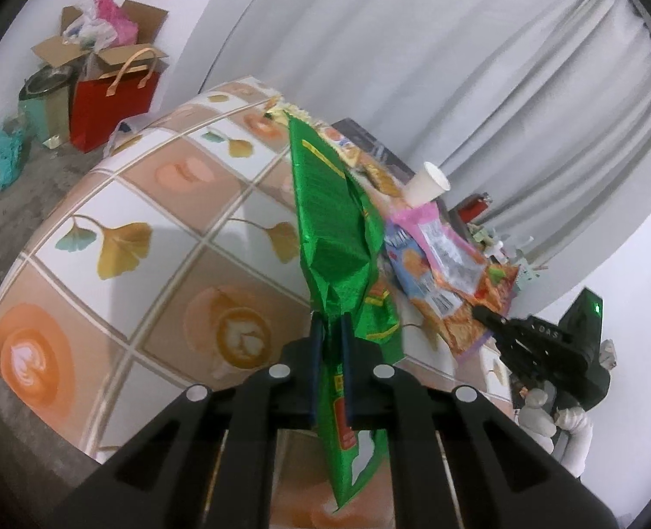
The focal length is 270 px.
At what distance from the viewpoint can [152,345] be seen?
120 millimetres

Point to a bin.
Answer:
(46, 99)

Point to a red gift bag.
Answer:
(111, 102)

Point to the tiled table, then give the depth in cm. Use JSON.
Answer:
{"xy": [170, 249], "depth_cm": 16.1}

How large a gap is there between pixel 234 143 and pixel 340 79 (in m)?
0.910

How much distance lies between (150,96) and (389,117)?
40.01 inches

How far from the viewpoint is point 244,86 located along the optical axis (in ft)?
1.364

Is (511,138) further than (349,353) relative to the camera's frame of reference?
Yes

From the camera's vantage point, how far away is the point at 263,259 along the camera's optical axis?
0.211m

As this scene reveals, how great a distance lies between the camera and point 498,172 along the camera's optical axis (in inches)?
42.08

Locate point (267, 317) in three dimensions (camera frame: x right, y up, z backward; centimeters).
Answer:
(-4.1, -3.7, -18.2)

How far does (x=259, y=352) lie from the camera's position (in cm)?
16.2

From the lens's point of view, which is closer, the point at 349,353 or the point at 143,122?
the point at 349,353

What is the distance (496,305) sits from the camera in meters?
0.234

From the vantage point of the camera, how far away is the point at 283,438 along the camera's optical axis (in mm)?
134

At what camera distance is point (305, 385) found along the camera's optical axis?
0.075 metres

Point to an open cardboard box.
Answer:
(102, 37)

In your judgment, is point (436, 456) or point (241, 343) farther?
point (241, 343)

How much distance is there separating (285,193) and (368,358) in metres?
0.233

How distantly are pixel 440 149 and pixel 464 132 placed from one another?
0.131 metres

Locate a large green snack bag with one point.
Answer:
(331, 221)

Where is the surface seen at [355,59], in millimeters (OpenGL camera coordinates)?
(115, 836, -847)
